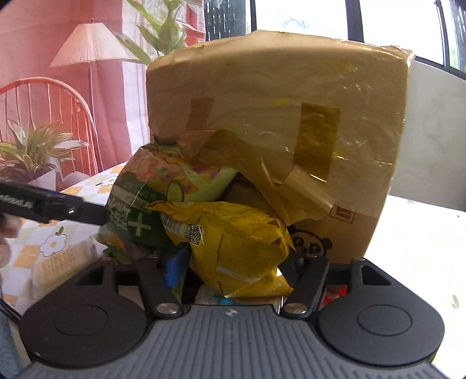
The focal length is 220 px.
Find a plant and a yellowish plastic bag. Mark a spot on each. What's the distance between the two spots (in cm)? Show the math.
Plant: pixel (55, 146), depth ≈ 41.0 cm
Yellowish plastic bag: pixel (238, 244), depth ≈ 11.5 cm
Difference across the image ≈ 47.7 cm
Depth difference = 41.0 - 11.5 = 29.5 cm
Total distance = √(difference across the image² + depth difference²) = √(47.7² + 29.5²) = 56.1 cm
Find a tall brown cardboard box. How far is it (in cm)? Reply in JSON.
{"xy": [319, 104], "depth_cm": 13.2}
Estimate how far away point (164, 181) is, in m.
0.184
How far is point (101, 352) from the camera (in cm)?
3.4
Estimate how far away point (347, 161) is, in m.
0.136
